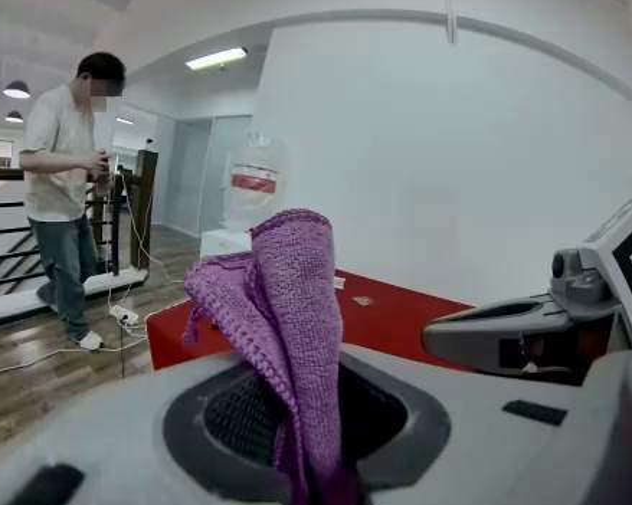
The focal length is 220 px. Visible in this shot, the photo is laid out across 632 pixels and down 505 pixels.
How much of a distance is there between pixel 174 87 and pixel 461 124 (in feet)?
15.74

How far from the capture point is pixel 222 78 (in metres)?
3.00

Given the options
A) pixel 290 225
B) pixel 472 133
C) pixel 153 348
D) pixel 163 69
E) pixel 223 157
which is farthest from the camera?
pixel 223 157

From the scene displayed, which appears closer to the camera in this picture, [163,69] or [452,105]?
[452,105]

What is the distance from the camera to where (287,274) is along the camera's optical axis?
7.4cm

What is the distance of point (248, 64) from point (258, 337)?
422.2cm

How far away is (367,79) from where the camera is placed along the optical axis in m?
0.91

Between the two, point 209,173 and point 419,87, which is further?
point 209,173

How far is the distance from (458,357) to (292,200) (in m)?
1.05

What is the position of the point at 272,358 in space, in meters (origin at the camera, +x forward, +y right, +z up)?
(0.072, -0.015, -0.038)

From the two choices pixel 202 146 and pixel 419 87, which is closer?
pixel 419 87

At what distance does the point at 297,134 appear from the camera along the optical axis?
1.05 metres

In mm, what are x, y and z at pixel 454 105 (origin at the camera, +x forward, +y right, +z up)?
(817, 672, 685)

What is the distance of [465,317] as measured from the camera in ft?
0.51

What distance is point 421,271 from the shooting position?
97.0 cm

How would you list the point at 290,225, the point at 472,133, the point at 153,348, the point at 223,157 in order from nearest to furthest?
the point at 290,225 → the point at 153,348 → the point at 472,133 → the point at 223,157

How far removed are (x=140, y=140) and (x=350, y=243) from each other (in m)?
4.70

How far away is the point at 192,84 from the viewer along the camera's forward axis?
3.15m

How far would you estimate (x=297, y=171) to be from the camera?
1077 mm

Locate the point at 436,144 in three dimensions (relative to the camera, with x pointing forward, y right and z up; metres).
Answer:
(0.872, 0.566, 0.489)

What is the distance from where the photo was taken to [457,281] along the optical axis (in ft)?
3.03

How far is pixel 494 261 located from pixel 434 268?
29.2 cm

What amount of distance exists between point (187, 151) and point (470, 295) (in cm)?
482.0
